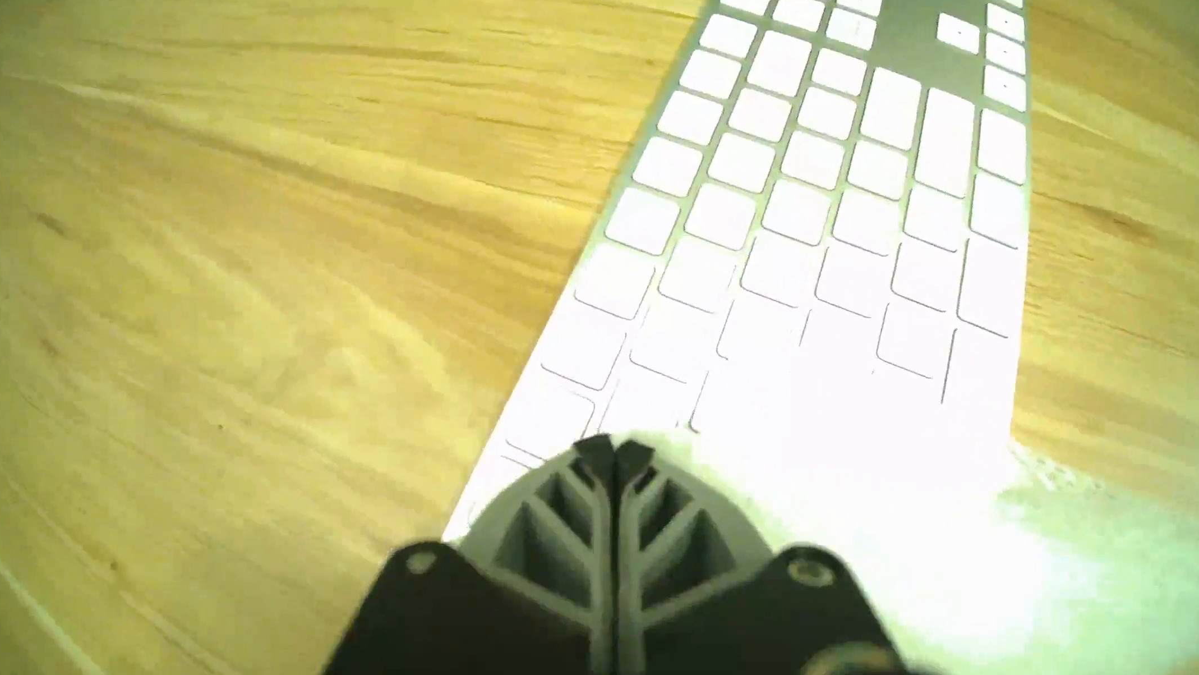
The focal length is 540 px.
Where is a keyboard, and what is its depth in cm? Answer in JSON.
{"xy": [817, 201], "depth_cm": 14.7}
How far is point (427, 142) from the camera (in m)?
0.17
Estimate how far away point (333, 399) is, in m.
0.14
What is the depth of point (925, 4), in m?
0.18
